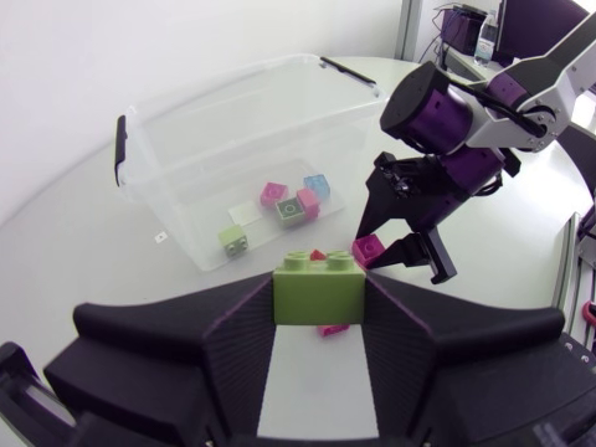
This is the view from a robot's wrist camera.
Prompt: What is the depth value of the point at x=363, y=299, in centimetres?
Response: Approximately 9.7 cm.

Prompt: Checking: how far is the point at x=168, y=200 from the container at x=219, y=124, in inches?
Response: About 7.3 in.

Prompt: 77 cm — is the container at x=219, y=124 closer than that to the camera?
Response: yes

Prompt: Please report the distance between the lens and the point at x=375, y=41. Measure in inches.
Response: Somewhere near 41.2 in.

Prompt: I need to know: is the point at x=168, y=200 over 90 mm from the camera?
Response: yes

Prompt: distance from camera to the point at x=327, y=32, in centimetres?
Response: 84.0 cm from the camera.

